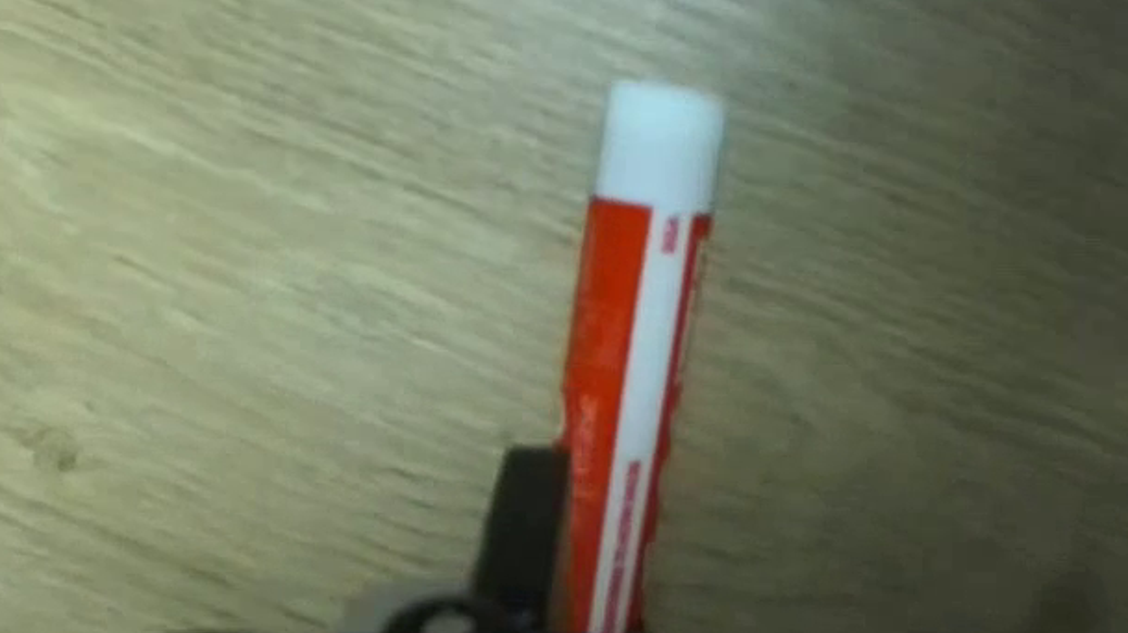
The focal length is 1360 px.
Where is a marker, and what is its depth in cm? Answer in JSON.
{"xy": [662, 132], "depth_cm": 20.4}
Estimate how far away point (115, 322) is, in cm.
21.0
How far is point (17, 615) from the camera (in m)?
0.217
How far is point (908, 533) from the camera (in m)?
0.215
